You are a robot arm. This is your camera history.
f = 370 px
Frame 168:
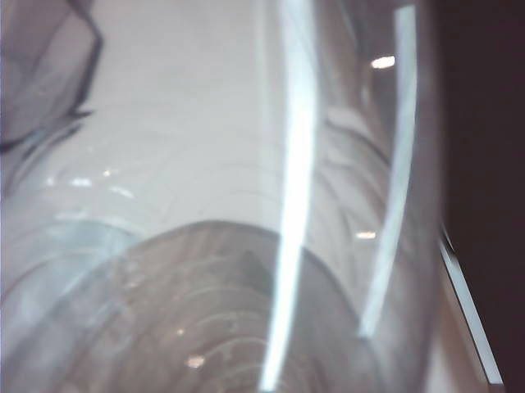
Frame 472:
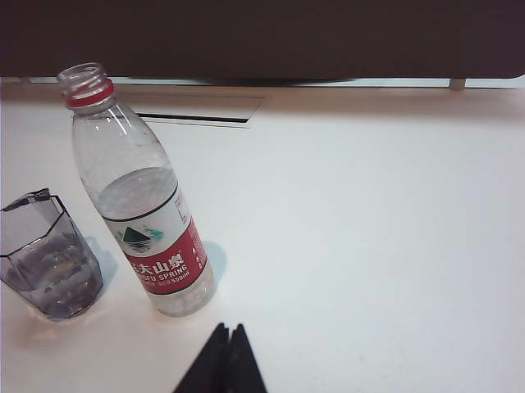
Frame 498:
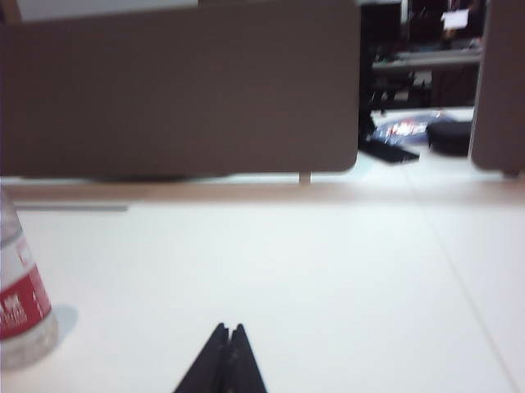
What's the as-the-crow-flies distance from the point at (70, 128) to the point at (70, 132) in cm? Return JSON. {"value_cm": 0.9}
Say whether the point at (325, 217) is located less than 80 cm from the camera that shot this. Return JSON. {"value": true}
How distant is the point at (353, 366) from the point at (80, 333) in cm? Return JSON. {"value_cm": 27.6}
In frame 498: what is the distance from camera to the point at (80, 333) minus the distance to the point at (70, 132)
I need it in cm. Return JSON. {"value_cm": -38.2}
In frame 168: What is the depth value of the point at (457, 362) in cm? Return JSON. {"value_cm": 42.4}
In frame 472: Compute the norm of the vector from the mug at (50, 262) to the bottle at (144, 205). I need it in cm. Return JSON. {"value_cm": 12.6}
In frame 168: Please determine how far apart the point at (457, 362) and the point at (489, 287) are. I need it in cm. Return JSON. {"value_cm": 9.8}
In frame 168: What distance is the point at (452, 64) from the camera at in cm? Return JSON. {"value_cm": 44.4}
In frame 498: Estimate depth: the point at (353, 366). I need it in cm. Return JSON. {"value_cm": 32.4}
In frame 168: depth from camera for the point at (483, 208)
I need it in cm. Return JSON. {"value_cm": 44.3}
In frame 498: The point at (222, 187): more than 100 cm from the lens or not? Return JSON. {"value": false}
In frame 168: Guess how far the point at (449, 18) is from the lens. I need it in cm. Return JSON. {"value_cm": 43.9}
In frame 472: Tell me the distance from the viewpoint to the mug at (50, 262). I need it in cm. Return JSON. {"value_cm": 32.4}
